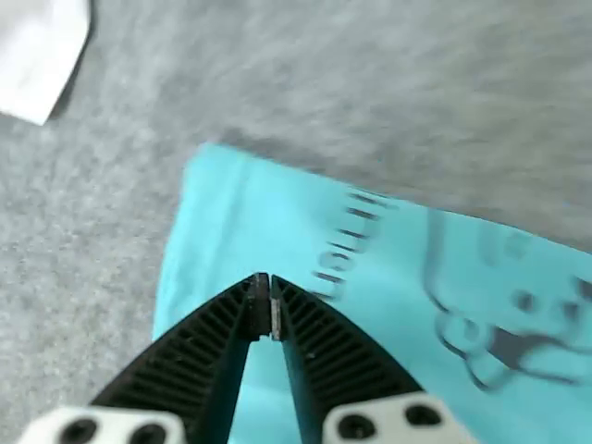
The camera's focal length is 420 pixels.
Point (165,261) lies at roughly 177 mm from the camera.
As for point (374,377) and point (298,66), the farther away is point (298,66).
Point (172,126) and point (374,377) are 118 mm apart.
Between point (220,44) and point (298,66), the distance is 29 mm.
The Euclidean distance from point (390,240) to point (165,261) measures 95 mm.
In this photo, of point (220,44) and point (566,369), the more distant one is point (566,369).
